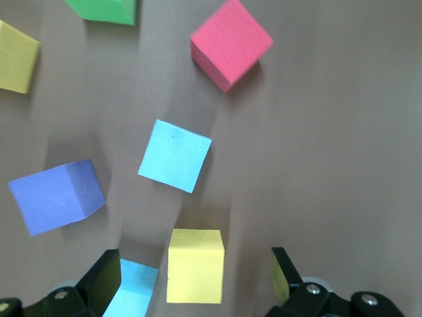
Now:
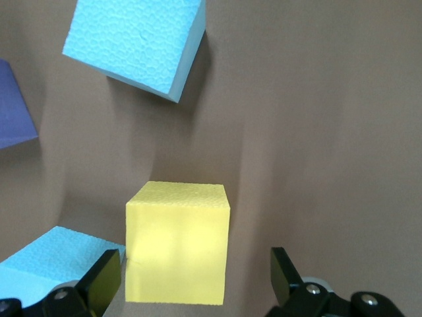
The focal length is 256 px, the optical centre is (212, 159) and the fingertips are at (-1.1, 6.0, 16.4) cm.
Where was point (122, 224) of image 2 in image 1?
[157, 254]
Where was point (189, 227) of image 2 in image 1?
[202, 261]
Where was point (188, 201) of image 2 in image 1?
[201, 245]
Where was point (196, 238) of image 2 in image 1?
[205, 266]
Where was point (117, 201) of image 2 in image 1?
[154, 240]
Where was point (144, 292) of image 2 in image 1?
[177, 297]
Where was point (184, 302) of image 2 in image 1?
[199, 302]
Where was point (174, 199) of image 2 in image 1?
[193, 244]
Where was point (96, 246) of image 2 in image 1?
[141, 269]
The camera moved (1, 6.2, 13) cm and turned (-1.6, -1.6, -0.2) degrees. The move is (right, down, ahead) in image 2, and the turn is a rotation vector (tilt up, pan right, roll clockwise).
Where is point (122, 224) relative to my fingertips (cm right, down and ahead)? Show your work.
Same point in image 1: (157, 254)
Lens distortion: small
Corrected for the turn = (157, 254) rotated by (1.6, 1.6, 0.2) degrees = (165, 245)
Disparity in x = 165 - 122 = 43 px
Pixels from centre = 165 - 212 = -47 px
Depth = (focal length · move right - pixels from centre · move ahead) / disparity = (256 · 1 - (-47) · 13) / 43 = (256 - (-611)) / 43 = 867 / 43 = 20.2 cm
Right of the camera = (x - centre x) · depth / focal length = (122 - 212) · 20.2 / 256 = -7.1 cm
Down from the camera = (y - centre y) · depth / focal length = (224 - 159) · 20.2 / 256 = 5.1 cm
Offset = (right, down, depth) - fingertips = (-7.1, 5.1, 20.2) - (-1.1, 6.0, 16.4) = (-6.0, -0.9, 3.8) cm
Would the fingertips close on that exact spot? no
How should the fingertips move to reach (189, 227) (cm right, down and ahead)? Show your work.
Same point in image 1: (202, 261)
Lens distortion: small
Corrected for the turn = (202, 261) rotated by (1.6, 1.6, 0.2) degrees = (209, 253)
Disparity in y = 253 - 227 = 26 px
Pixels from centre = 253 - 159 = 94 px
Depth = (focal length · move down - pixels from centre · move ahead) / disparity = (256 · 6.2 - 94 · 13) / 26 = (1587.2 - 1222) / 26 = 365.2 / 26 = 14.0 cm
Right of the camera = (x - centre x) · depth / focal length = (189 - 212) · 14.0 / 256 = -1.3 cm
Down from the camera = (y - centre y) · depth / focal length = (227 - 159) · 14.0 / 256 = 3.7 cm
Offset = (right, down, depth) - fingertips = (-1.3, 3.7, 14.0) - (-1.1, 6.0, 16.4) = (-0.2, -2.3, -2.4) cm
Would the fingertips close on that exact spot? no
